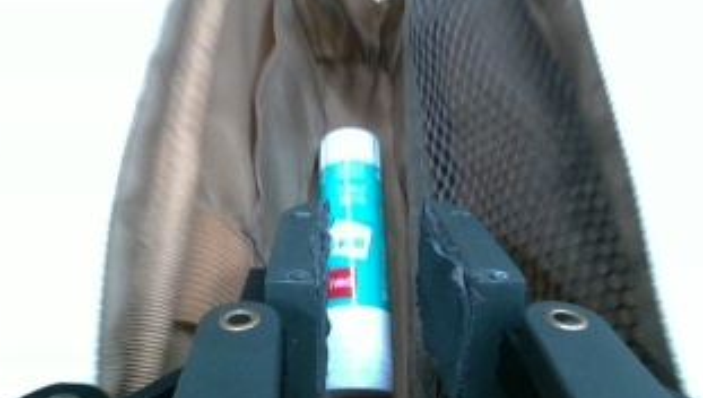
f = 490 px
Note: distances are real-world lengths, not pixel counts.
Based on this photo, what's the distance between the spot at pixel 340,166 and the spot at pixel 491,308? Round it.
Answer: Roughly 11 centimetres.
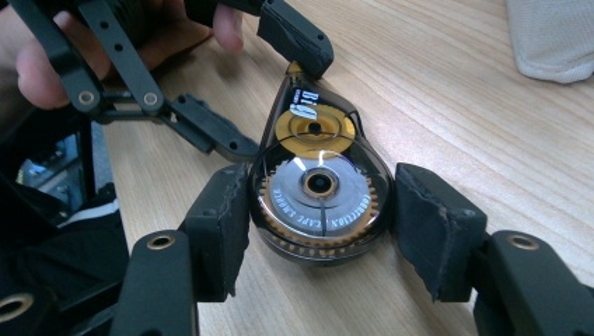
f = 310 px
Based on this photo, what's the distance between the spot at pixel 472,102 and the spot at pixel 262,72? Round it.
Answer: Roughly 11 centimetres.
